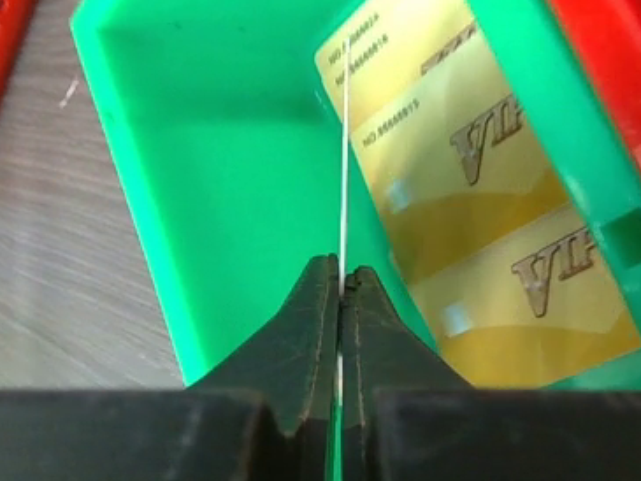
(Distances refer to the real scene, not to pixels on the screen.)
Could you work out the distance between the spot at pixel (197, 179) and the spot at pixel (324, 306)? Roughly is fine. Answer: about 0.09 metres
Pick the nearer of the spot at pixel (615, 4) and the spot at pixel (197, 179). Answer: the spot at pixel (615, 4)
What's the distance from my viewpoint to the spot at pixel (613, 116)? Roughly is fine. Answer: about 0.10 metres
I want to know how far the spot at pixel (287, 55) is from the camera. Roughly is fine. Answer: about 0.23 metres
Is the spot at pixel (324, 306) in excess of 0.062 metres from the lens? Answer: yes
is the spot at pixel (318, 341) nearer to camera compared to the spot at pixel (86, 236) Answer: yes
